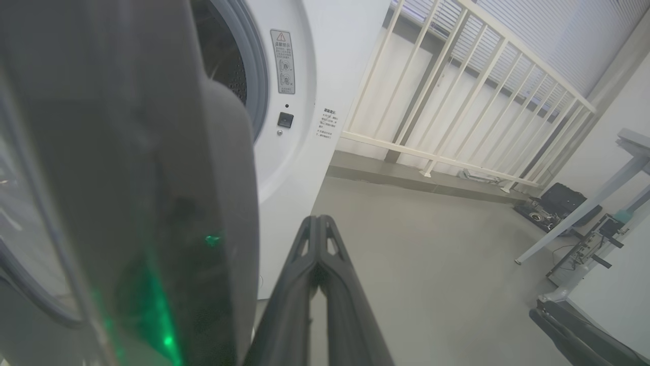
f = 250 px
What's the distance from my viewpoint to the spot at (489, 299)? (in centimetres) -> About 87.7 centimetres
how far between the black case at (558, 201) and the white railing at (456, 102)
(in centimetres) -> About 132.6 centimetres
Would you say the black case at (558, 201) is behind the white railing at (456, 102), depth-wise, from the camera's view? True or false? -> True
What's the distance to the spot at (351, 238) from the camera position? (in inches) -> About 35.7 inches
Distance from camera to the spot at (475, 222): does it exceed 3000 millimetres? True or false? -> False
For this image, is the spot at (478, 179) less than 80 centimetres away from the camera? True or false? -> False
